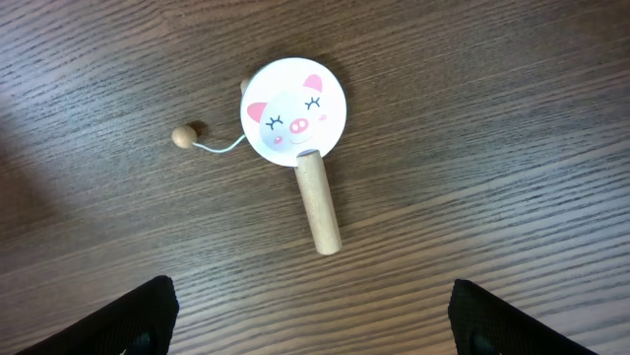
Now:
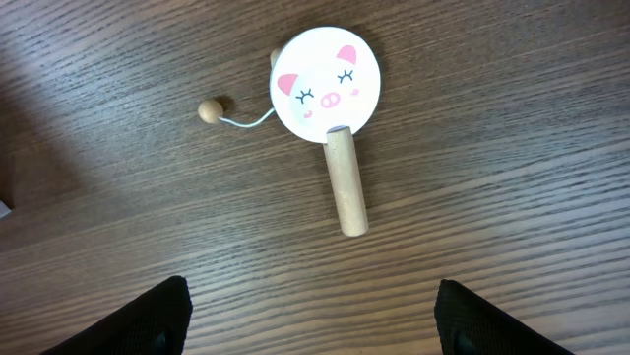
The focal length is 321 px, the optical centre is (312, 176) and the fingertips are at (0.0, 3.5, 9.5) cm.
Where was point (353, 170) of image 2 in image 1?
[324, 191]
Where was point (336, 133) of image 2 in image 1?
[305, 157]
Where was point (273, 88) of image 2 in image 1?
[243, 116]
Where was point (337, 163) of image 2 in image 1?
[308, 185]
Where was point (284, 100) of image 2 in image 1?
[255, 127]
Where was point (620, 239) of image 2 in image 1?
[576, 247]
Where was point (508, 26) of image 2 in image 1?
[461, 55]
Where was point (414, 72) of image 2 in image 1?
[379, 97]
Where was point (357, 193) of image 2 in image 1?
[329, 213]
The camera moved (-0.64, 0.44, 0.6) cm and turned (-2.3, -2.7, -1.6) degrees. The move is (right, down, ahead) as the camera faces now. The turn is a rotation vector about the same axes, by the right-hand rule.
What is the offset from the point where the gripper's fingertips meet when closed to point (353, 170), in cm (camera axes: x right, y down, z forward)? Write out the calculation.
Same point in image 1: (324, 191)
Lens distortion: small
Corrected for the turn = (324, 191) rotated by (2.3, 2.7, 1.6) degrees = (339, 179)
Disparity in x = 339 - 353 = -14 px
Pixels from centre = 339 - 312 = 27 px
Depth = (focal length × move right - pixels from centre × move ahead) / disparity = (321 × (-0.64) - 27 × 0.6) / (-14) = (-205.44 - 16.2) / (-14) = -221.64 / (-14) = 15.8 cm
Right of the camera = (x - centre x) × depth / focal length = (353 - 312) × 15.8 / 321 = 2.0 cm
Down from the camera = (y - centre y) × depth / focal length = (170 - 176) × 15.8 / 321 = -0.3 cm
Offset = (right, down, depth) - fingertips = (2.0, -0.3, 15.8) - (0.0, 3.5, 9.5) = (2.0, -3.8, 6.3) cm
Would closing now pinch that exact spot? no
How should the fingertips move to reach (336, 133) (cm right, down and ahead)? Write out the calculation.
Same point in image 1: (305, 157)
Lens distortion: small
Corrected for the turn = (305, 157) rotated by (2.3, 2.7, 1.6) degrees = (321, 144)
Disparity in x = 321 - 336 = -15 px
Pixels from centre = 321 - 312 = 9 px
Depth = (focal length × move right - pixels from centre × move ahead) / disparity = (321 × (-0.64) - 9 × 0.6) / (-15) = (-205.44 - 5.4) / (-15) = -210.84 / (-15) = 14.1 cm
Right of the camera = (x - centre x) × depth / focal length = (336 - 312) × 14.1 / 321 = 1.1 cm
Down from the camera = (y - centre y) × depth / focal length = (133 - 176) × 14.1 / 321 = -1.9 cm
Offset = (right, down, depth) - fingertips = (1.1, -1.9, 14.1) - (0.0, 3.5, 9.5) = (1.1, -5.4, 4.6) cm
Would closing now pinch that exact spot? no
